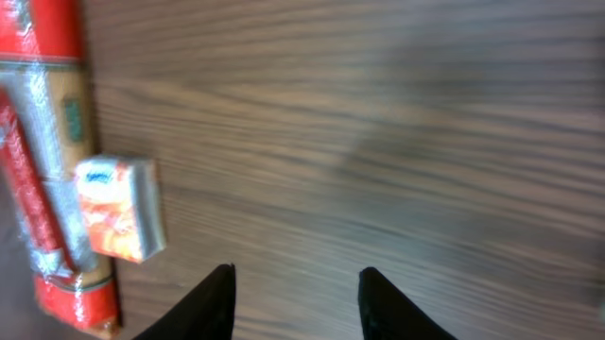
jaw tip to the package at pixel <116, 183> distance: 172 millimetres
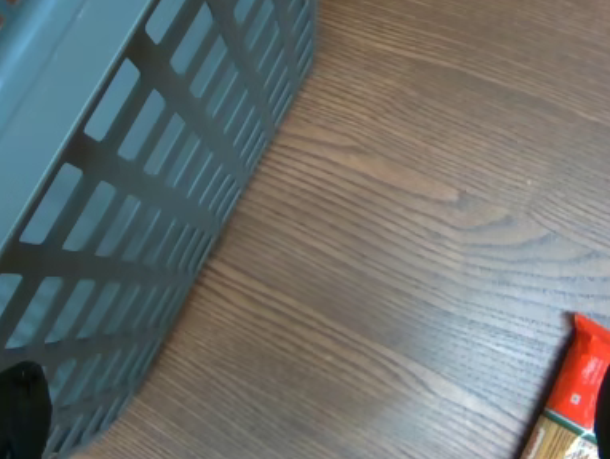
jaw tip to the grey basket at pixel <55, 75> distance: 106 millimetres
